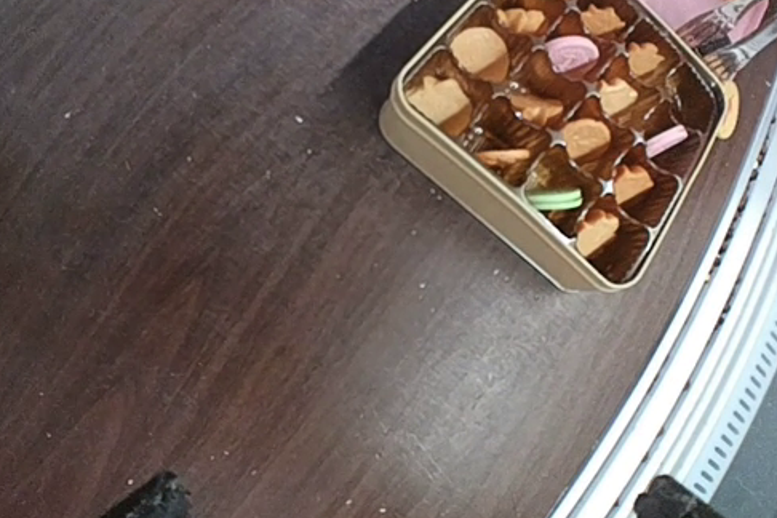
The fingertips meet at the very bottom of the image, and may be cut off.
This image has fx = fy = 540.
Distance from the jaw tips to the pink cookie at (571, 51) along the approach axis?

27.7 centimetres from the fingertips.

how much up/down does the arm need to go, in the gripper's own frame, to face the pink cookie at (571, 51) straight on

Go 6.1 centimetres up.

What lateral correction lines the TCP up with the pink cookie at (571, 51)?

It comes to 10.0 centimetres to the right.

